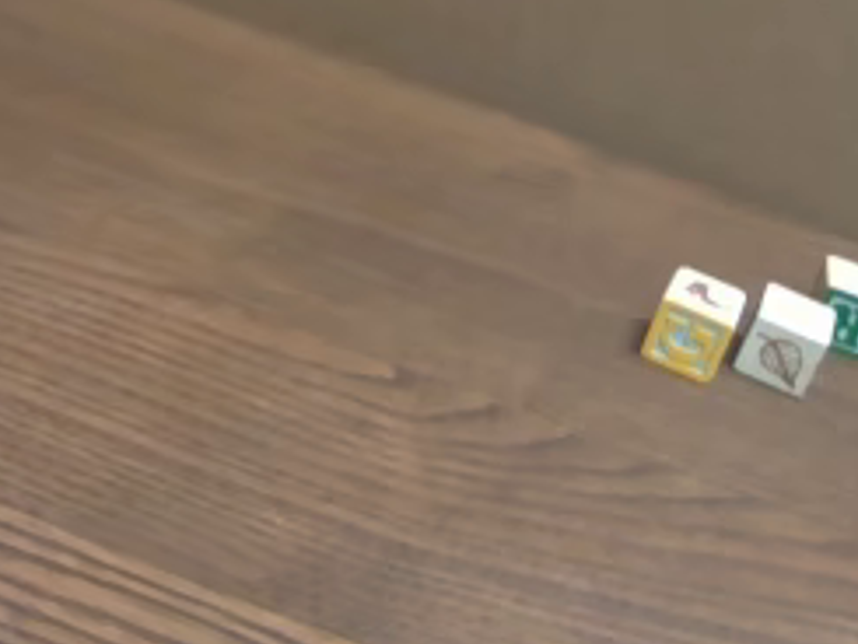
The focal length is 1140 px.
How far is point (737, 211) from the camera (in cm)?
60.6
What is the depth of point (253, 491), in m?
0.338
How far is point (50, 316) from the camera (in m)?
0.379
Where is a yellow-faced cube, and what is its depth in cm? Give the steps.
Position in the image: (698, 316)
Edges: (675, 369), (713, 282)
Span in the image = √((713 − 675)² + (369 − 282)²) = 95 px
Physical span ≈ 3.8 cm
Distance from the camera = focal length × physical span / span in the image = 1140 × 3.8 / 95 = 45.6 cm
